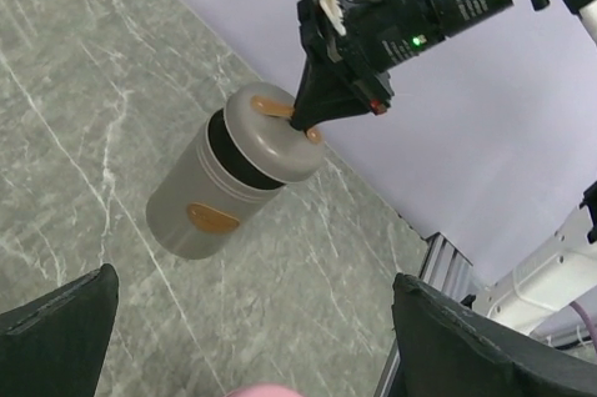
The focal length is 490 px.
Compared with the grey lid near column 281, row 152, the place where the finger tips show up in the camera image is lower.
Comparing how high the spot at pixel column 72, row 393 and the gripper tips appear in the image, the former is lower.
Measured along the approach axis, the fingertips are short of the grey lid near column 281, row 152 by 24.8 centimeters.
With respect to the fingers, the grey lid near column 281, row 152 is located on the right.
